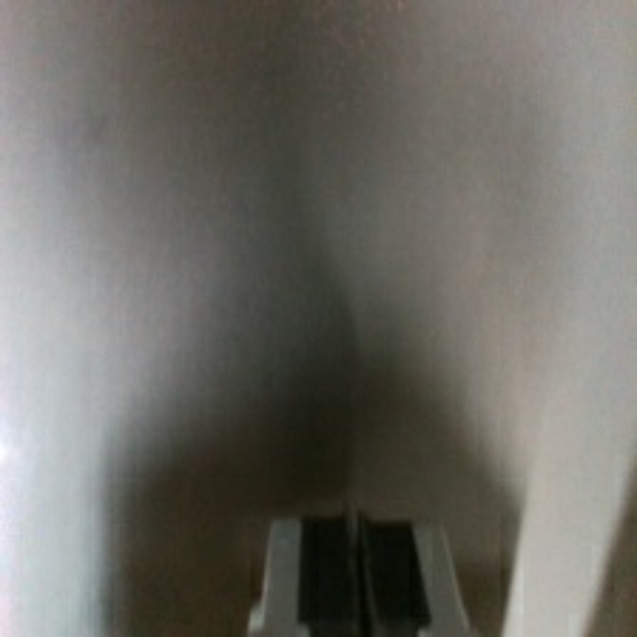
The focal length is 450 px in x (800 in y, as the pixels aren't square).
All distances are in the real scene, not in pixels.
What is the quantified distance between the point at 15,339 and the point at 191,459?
3.4 cm

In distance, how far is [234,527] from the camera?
3.88 inches

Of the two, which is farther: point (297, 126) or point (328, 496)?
point (328, 496)

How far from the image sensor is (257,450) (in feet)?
0.309

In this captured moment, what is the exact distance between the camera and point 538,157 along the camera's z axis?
8.5 centimetres

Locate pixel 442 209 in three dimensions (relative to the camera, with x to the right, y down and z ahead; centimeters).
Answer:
(2.3, -1.1, 8.5)

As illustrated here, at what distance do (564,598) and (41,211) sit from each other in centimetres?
12.8

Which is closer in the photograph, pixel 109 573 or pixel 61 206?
pixel 61 206

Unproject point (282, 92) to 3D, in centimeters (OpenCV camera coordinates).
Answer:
(-0.7, -2.1, 7.7)

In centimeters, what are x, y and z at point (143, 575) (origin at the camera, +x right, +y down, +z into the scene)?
(-3.9, 3.2, 9.9)

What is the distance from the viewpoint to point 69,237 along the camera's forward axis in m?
0.079

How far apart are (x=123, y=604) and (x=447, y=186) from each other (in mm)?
86

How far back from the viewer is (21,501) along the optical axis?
91 mm

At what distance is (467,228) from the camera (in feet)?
0.285

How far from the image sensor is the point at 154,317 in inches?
3.31

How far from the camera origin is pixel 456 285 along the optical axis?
0.090 meters

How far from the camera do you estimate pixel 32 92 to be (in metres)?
0.072

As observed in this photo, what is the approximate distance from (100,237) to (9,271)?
0.016 meters

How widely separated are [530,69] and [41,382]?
0.096 meters

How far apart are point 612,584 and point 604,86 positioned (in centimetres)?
7.6
